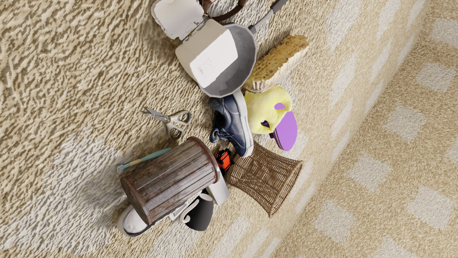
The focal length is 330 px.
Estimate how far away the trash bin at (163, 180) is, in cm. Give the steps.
Edges: (131, 205), (212, 153)
Physical span parallel to the image plane ≈ 22.6 cm
Apparent span = √((212 − 131)² + (205 − 153)²) = 96 px
Depth = focal length × physical span ÷ apparent span = 330 × 22.6 ÷ 96 = 77.7 cm
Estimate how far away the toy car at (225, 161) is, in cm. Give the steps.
Edges: (219, 151), (227, 170)
Physical span parallel to the image plane ≈ 6.8 cm
Apparent span = √((227 − 219)² + (170 − 151)²) = 21 px
Depth = focal length × physical span ÷ apparent span = 330 × 6.8 ÷ 21 = 106.9 cm
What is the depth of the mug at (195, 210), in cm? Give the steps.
Edges: (211, 197), (189, 227)
Physical span parallel to the image plane ≈ 12.0 cm
Apparent span = √((211 − 189)² + (227 − 197)²) = 37 px
Depth = focal length × physical span ÷ apparent span = 330 × 12.0 ÷ 37 = 107.0 cm
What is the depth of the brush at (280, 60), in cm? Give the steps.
Edges: (246, 90), (306, 37)
Physical span parallel to the image plane ≈ 23.4 cm
Apparent span = √((306 − 246)² + (90 − 37)²) = 80 px
Depth = focal length × physical span ÷ apparent span = 330 × 23.4 ÷ 80 = 96.5 cm
